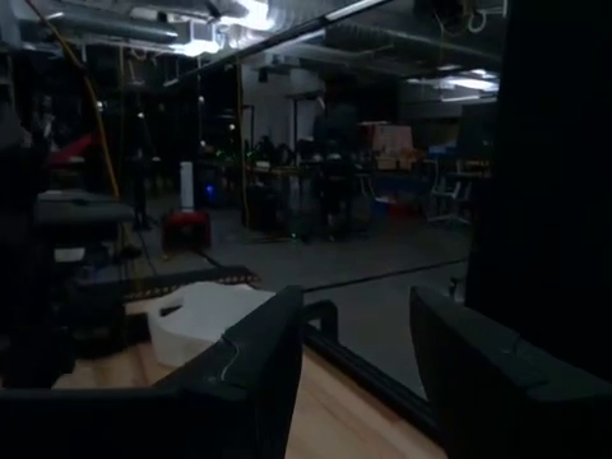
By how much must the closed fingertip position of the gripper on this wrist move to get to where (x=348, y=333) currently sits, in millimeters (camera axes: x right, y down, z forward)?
(259, 639, 2505)

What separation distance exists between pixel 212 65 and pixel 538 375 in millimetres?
5866

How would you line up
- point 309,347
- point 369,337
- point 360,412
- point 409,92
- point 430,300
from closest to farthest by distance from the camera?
1. point 430,300
2. point 360,412
3. point 309,347
4. point 369,337
5. point 409,92

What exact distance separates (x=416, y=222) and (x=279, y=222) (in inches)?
75.76

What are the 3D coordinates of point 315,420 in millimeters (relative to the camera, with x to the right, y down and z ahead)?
(11, 220, 475)

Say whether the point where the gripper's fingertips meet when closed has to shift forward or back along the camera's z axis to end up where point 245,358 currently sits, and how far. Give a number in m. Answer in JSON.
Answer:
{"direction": "back", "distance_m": 0.042}

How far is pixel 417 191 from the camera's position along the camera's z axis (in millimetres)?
5545

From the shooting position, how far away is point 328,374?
0.572m

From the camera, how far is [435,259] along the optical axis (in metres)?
4.215

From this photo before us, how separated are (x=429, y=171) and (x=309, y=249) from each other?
6.943 feet

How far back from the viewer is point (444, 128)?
546.7cm

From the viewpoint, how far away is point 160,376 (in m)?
0.561

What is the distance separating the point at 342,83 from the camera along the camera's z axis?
558.8 cm

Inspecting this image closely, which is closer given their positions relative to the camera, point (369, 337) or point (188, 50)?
point (369, 337)

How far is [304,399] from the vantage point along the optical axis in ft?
1.683

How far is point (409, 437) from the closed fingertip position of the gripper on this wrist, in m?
0.411

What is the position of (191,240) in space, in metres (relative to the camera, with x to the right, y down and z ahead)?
(-1.159, 0.111, 4.270)

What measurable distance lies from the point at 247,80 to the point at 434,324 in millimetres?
5816

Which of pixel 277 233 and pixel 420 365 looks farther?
pixel 277 233

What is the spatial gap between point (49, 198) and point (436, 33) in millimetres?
4845

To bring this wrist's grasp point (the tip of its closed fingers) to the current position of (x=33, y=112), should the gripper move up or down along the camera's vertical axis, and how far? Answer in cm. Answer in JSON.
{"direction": "up", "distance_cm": 17.2}

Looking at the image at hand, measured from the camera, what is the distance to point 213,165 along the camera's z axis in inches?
211.10

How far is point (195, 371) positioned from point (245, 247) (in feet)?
14.601

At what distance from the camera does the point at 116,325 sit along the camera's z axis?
0.658 meters

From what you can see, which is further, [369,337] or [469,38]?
[469,38]

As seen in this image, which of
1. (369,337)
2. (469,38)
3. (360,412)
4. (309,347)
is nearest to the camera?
(360,412)

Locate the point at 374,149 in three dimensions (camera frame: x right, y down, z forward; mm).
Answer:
(884, -1026, 5324)
